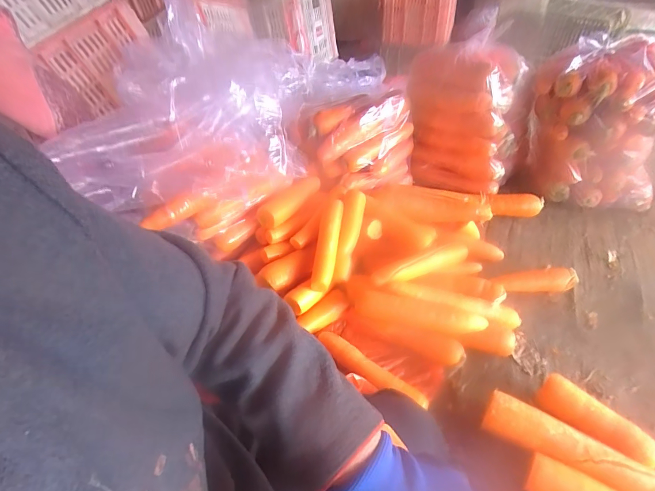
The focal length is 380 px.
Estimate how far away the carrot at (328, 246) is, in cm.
66.2
